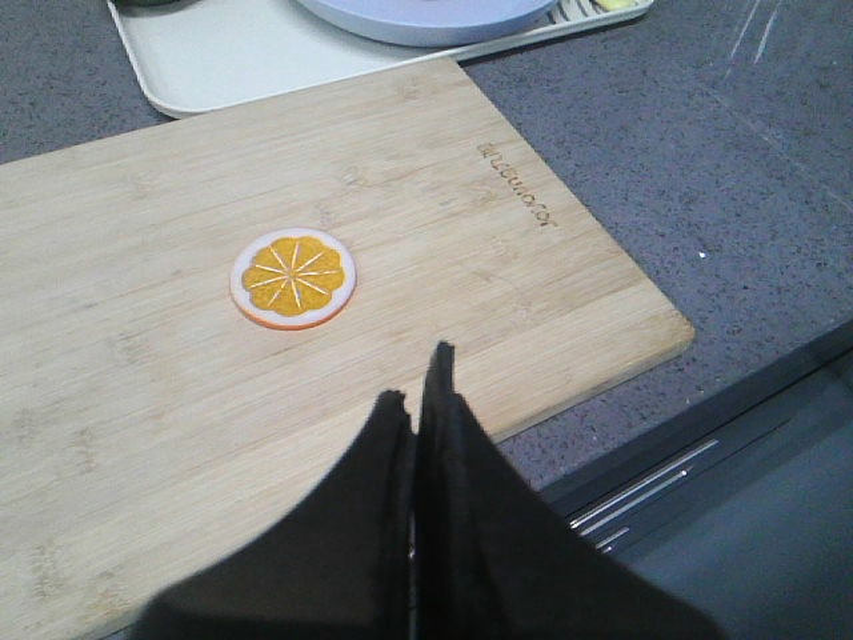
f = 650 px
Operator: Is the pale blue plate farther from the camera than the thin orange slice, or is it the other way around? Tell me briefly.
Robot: Probably the pale blue plate.
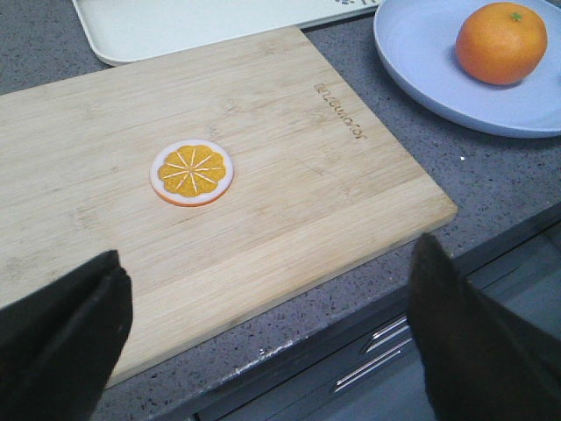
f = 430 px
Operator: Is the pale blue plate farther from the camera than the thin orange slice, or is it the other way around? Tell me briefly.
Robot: Probably the pale blue plate.
